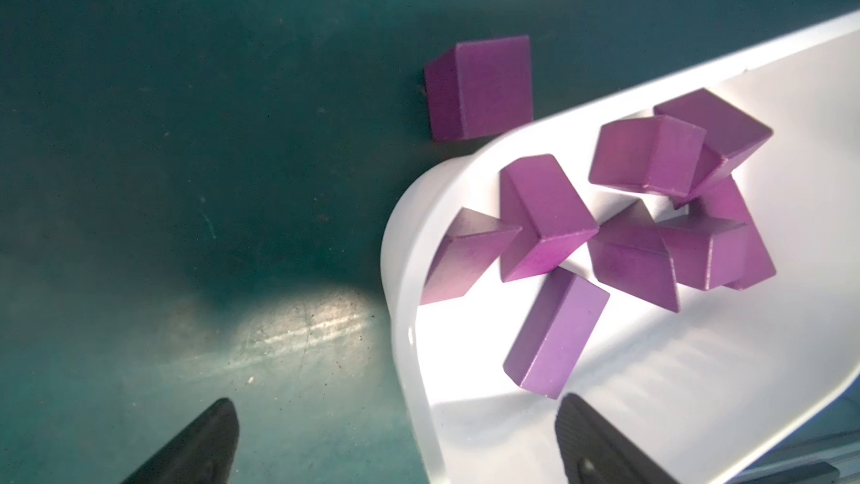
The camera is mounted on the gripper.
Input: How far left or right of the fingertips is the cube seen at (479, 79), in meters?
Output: That's 0.03 m to the right.
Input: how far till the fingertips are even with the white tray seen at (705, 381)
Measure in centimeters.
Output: That'd be 5 cm.
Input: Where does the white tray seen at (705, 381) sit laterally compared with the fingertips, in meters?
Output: 0.17 m to the right, more or less.
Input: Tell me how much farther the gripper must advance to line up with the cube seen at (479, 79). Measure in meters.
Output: Still 0.06 m.
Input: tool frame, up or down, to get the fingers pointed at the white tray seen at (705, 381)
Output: Shift down.
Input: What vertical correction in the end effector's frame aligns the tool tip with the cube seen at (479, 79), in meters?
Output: Move the gripper 0.08 m up.
